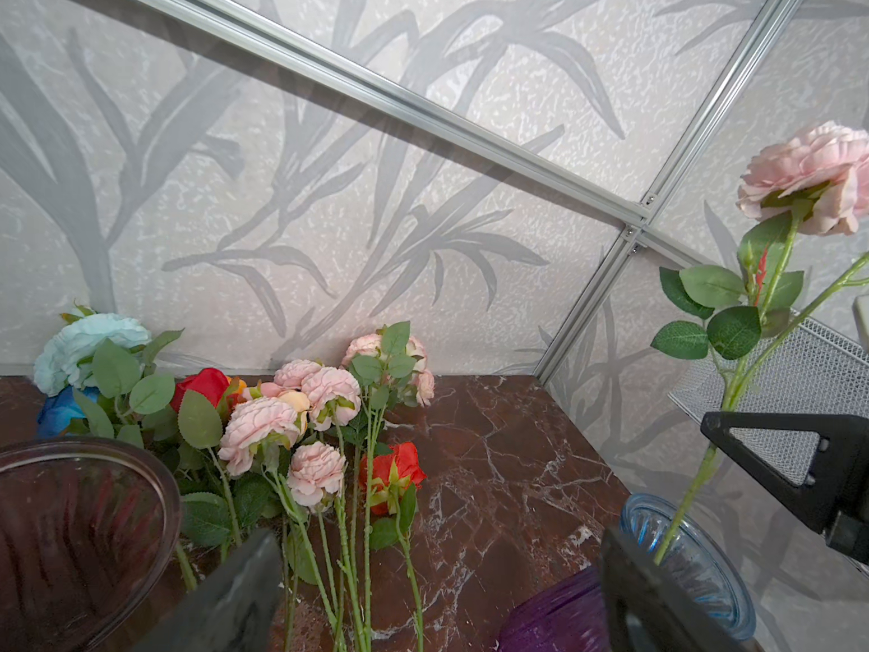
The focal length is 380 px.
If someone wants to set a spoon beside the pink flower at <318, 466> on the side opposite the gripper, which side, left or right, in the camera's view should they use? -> Left.
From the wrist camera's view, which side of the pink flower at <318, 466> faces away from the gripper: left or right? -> Left.
